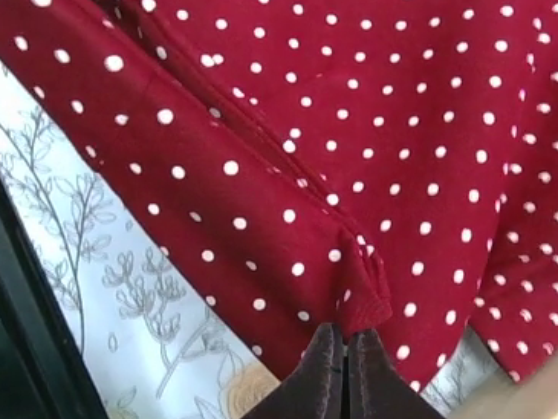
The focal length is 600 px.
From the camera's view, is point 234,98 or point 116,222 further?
point 116,222

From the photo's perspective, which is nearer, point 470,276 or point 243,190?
point 243,190

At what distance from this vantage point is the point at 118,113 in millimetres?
192

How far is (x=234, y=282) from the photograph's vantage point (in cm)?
18.3

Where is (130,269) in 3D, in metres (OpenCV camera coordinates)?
(-0.057, 0.024, 0.239)

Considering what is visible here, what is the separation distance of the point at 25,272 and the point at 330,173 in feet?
0.397

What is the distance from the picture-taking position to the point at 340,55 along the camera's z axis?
228 millimetres

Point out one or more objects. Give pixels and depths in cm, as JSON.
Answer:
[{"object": "floral mat", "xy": [155, 312], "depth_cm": 24.2}]

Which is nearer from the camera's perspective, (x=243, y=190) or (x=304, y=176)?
(x=243, y=190)

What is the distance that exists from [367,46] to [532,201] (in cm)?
8.6

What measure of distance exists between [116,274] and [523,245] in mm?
157

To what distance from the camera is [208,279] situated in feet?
0.618

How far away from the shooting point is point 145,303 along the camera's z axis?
242 millimetres

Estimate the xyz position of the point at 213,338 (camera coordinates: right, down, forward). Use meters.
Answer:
(-0.026, 0.053, 0.245)

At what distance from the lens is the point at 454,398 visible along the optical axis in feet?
0.838

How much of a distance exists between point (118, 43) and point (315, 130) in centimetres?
7.3

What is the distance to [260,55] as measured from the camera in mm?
225

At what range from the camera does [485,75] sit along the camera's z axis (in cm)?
21.0
